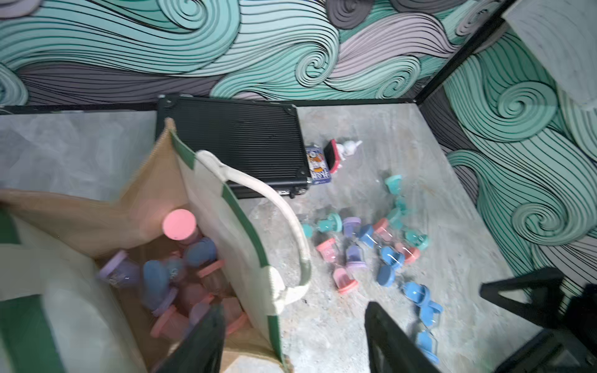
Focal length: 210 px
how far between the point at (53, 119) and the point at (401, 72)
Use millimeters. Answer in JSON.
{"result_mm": 882}
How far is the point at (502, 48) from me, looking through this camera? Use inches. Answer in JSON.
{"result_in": 23.0}
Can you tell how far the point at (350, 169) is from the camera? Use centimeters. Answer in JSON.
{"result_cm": 56.6}
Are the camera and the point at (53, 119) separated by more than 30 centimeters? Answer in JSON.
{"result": true}
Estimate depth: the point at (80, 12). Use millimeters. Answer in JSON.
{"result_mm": 331}
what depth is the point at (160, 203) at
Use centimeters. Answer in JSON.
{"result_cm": 26.3}
